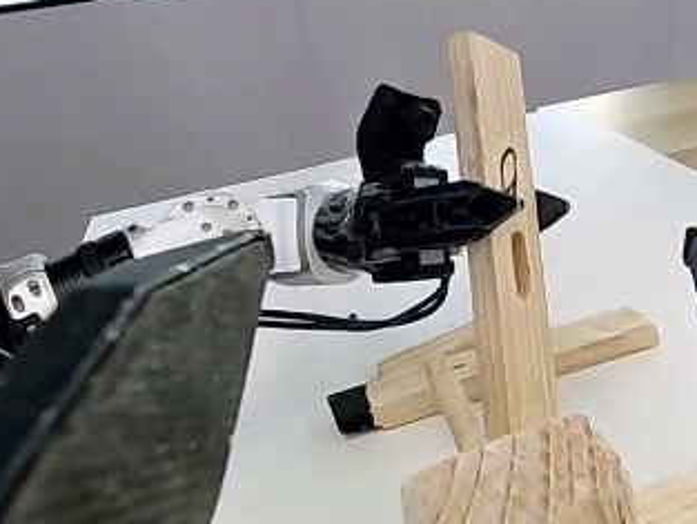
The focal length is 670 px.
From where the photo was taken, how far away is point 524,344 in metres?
0.325

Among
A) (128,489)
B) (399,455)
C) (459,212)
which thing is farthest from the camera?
(399,455)

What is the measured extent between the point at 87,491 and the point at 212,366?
0.022m

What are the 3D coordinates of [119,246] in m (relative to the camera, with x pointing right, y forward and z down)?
(-0.126, 0.408, -0.010)

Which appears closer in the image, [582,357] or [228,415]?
[228,415]

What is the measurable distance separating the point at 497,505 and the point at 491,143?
22.3 cm

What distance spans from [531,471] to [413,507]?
23mm

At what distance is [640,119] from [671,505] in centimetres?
80.5

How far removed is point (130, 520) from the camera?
74mm

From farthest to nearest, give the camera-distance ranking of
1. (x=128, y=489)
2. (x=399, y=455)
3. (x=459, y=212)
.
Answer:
(x=399, y=455) → (x=459, y=212) → (x=128, y=489)

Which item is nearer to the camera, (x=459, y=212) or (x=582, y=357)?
(x=459, y=212)

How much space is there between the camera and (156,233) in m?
0.416

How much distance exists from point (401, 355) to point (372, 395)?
0.052m

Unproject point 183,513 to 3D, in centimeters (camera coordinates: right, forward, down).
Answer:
(-1.8, 8.2, 2.8)

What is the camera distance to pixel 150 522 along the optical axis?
0.077 meters

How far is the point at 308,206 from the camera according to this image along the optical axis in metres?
0.395

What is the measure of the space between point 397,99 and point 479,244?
97 millimetres

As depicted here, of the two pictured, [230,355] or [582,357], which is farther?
[582,357]

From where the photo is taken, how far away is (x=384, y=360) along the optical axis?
53.8 centimetres

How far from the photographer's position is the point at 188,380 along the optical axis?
0.082 metres

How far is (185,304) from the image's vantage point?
82mm

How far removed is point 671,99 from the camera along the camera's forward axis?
3.463 feet

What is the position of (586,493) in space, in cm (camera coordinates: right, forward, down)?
(4.3, 11.8, 4.2)
